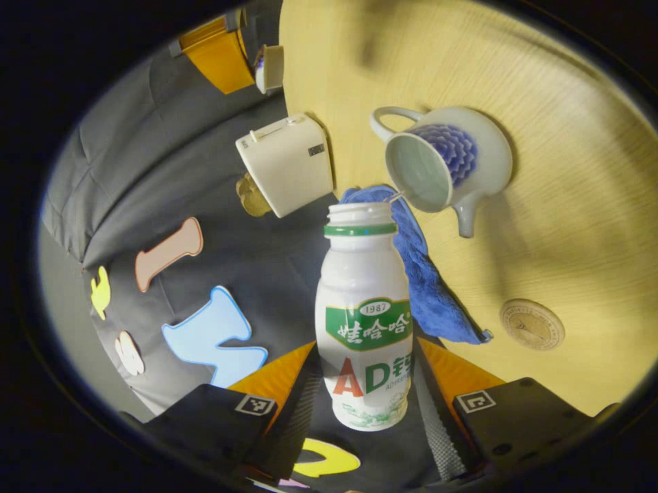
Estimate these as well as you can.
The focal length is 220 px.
> Is the camera closer to the spot at pixel [349, 277] than to the spot at pixel [282, 350]? Answer yes or no.
yes
> What's the straight distance from the spot at pixel [212, 352] over to the spot at pixel [282, 350]?
20.9cm
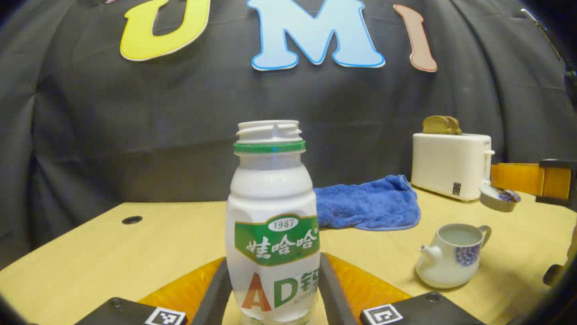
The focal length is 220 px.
> Is the camera closer to the spot at pixel [389, 294] than to the spot at pixel [387, 258]? Answer yes or no.
yes
> What's the straight distance from the spot at pixel [415, 301] over to the spot at pixel [208, 13]?
72.9cm
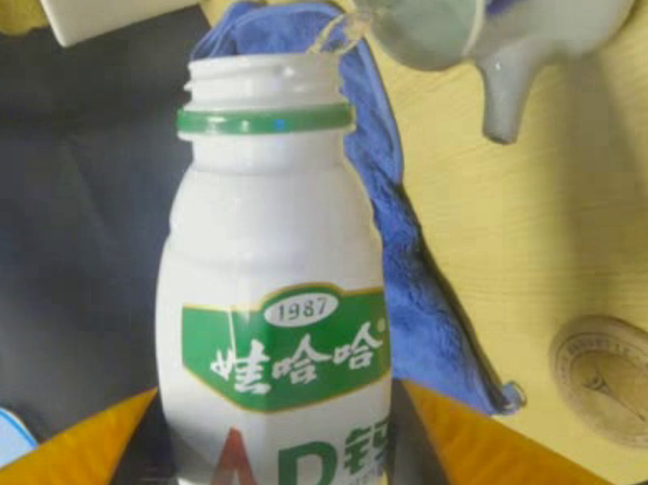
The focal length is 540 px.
> Is the camera closer to the spot at pixel [556, 287] than to the spot at pixel [199, 408]? Answer yes or no.
no
> What's the straight distance from the spot at pixel [80, 285] over to the spot at pixel [279, 204]?
45.1cm
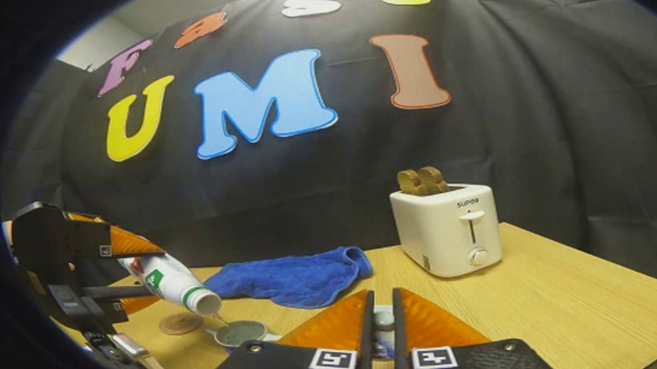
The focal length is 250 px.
> What's the straight distance from the spot at pixel [214, 277] over to the spot at pixel [293, 144]?
37.4cm
